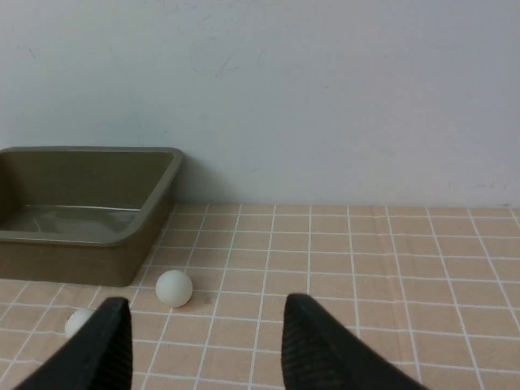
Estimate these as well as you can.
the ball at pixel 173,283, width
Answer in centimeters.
3.9cm

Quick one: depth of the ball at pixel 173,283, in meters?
0.514m

